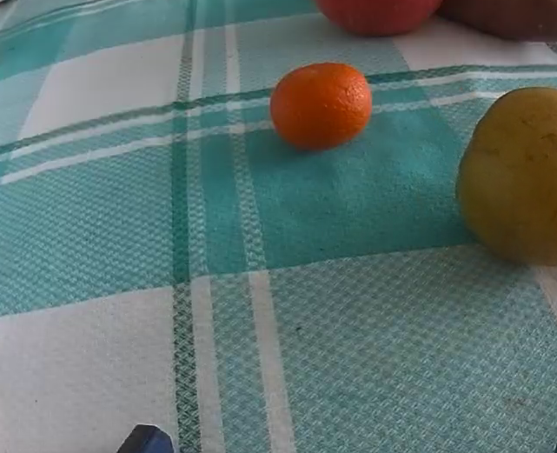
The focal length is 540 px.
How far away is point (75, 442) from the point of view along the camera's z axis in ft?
0.390

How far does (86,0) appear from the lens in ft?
1.124

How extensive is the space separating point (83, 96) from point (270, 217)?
0.131 metres

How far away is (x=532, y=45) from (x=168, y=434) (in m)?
0.232

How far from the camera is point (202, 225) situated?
6.48 inches

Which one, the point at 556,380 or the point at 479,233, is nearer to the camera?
the point at 556,380

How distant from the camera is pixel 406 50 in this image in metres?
0.231

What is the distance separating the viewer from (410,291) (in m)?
0.138

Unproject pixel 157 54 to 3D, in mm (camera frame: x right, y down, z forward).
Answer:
(-62, -87, 257)

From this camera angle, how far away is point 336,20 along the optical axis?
0.237 meters

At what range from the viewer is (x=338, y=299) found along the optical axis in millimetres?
139

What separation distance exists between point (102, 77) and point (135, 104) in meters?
0.040

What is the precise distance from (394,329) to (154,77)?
169 millimetres

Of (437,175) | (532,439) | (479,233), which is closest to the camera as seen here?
(532,439)

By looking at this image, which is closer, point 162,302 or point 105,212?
point 162,302

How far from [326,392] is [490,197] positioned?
61 mm

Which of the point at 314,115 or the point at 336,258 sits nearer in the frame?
the point at 336,258

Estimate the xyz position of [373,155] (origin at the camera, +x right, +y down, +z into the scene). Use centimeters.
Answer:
(3.2, -2.4, 17.9)

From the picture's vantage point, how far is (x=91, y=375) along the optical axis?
0.132 metres

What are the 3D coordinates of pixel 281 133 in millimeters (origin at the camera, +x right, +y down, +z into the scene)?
(0, -31, 179)

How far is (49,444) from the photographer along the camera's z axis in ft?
0.389

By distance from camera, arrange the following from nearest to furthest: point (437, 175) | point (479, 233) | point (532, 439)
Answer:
1. point (532, 439)
2. point (479, 233)
3. point (437, 175)

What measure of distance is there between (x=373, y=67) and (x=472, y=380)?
149 mm
